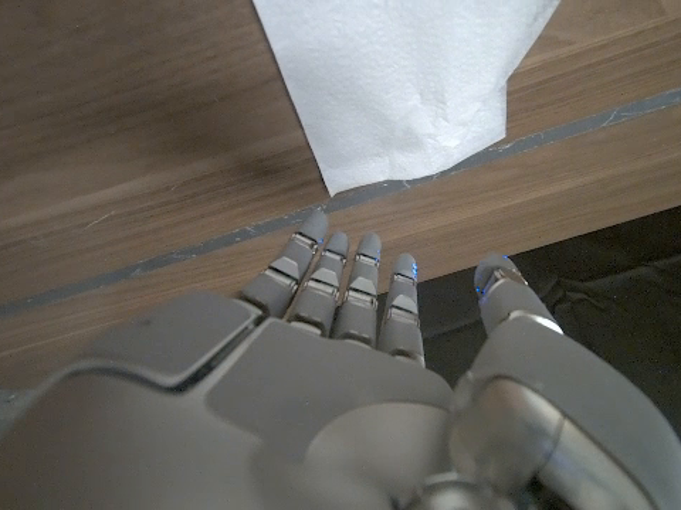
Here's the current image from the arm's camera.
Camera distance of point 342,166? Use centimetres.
Roughly 23.4 cm.

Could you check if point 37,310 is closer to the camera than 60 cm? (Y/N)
Y.

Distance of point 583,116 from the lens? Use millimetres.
Roughly 234 mm.

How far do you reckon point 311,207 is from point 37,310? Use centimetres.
Roughly 27.6 cm.

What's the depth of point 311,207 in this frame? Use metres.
Roughly 0.273 m.

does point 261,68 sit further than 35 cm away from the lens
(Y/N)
N.

